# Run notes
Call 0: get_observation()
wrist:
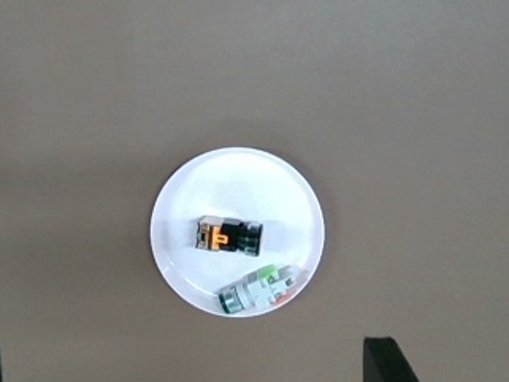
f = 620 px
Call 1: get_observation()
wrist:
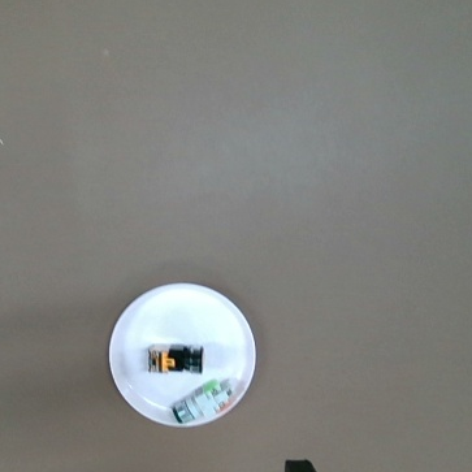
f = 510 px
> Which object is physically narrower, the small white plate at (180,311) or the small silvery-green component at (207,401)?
the small silvery-green component
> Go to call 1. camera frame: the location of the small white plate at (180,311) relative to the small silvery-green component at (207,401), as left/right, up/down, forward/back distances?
3.4 centimeters left, 11.2 centimeters up, 1.3 centimeters forward
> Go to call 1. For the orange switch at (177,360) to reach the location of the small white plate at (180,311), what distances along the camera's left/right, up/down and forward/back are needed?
0.4 centimeters right, 5.9 centimeters up, 2.8 centimeters forward
